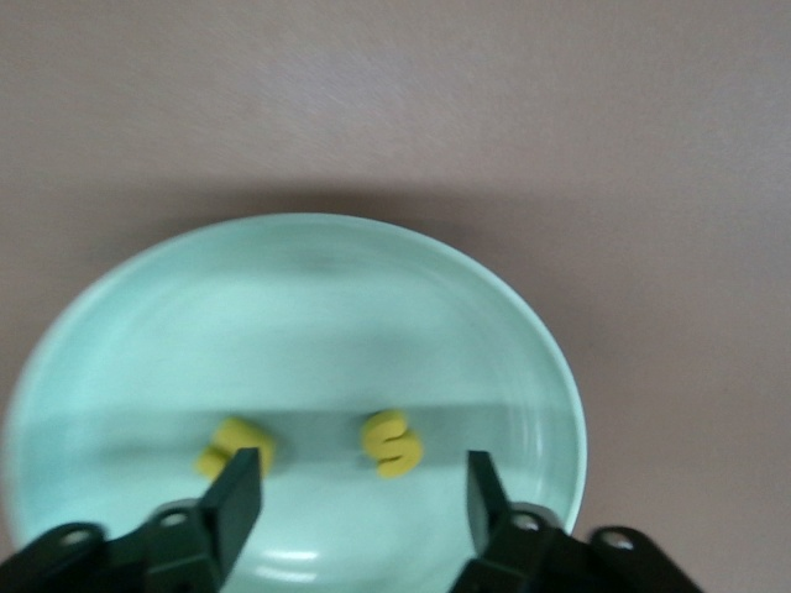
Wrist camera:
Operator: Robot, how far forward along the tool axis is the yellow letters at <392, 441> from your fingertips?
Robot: Approximately 20 millimetres.
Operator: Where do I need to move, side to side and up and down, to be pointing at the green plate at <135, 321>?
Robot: Left: 79 millimetres, up: 52 millimetres.
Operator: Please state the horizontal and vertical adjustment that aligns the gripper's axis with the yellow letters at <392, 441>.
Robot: Right: 9 millimetres, up: 2 millimetres.
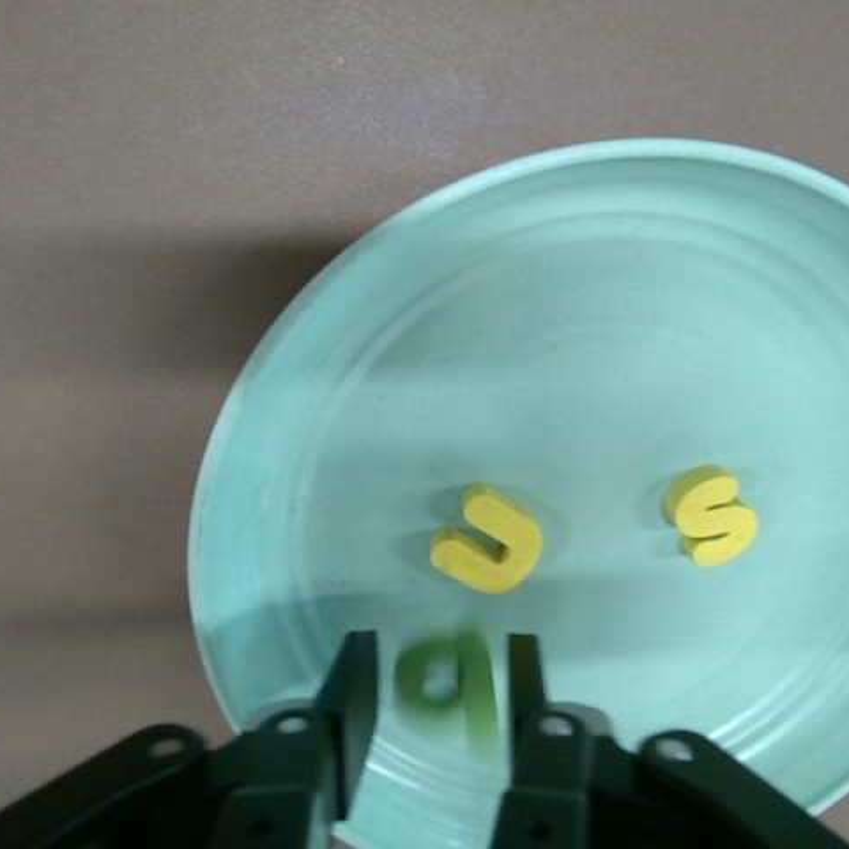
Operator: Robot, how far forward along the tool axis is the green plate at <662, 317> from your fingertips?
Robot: Approximately 12 millimetres.
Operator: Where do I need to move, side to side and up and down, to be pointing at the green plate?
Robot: Right: 53 millimetres, up: 86 millimetres.
